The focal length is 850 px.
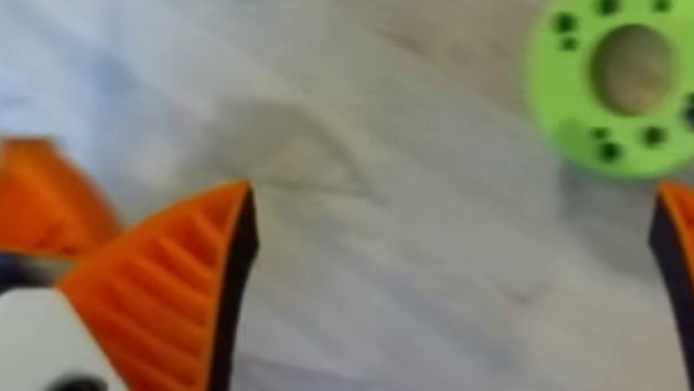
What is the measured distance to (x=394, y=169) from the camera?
0.285 meters

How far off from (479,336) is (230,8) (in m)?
0.149

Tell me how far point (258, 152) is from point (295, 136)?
0.013 m

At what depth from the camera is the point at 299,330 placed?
30.7 cm

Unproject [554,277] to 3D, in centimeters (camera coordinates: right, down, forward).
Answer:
(7.3, 2.9, 29.3)

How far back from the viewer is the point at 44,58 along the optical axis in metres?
0.255

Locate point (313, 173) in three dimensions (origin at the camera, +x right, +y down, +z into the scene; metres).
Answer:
(-0.011, -0.007, 0.282)

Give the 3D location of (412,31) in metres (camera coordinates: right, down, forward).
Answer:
(0.021, -0.052, 0.266)

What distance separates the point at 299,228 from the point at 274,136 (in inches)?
1.36

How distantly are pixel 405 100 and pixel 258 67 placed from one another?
4.8 cm

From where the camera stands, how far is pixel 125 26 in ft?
0.832

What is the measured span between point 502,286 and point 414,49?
0.316 feet

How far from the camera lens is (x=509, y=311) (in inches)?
12.23

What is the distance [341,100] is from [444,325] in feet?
0.317

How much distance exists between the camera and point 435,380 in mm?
322

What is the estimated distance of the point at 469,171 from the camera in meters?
0.289

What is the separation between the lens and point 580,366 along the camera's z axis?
294mm

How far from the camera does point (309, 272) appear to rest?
0.298 meters
